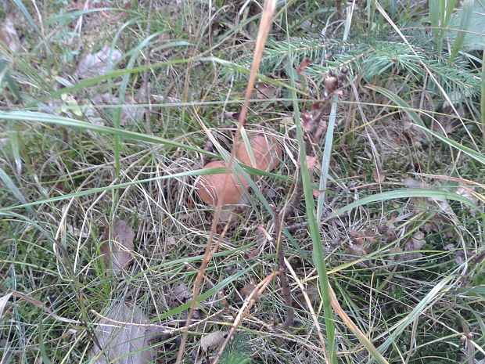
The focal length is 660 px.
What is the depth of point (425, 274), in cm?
70.9
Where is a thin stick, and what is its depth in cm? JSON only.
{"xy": [282, 270], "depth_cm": 59.9}
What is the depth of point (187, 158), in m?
0.780
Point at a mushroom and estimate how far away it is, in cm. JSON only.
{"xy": [218, 188], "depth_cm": 72.3}
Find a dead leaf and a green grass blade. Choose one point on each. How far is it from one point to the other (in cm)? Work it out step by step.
Dead leaf: at (118, 247), depth ≈ 74.0 cm
Green grass blade: at (314, 226), depth ≈ 56.3 cm
Difference in the image plane ≈ 20.3 cm
Depth difference = 74.0 - 56.3 = 17.7 cm
Distance = sqrt(difference in the image plane^2 + depth difference^2) = sqrt(20.3^2 + 17.7^2) = 26.9 cm
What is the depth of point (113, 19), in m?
0.919
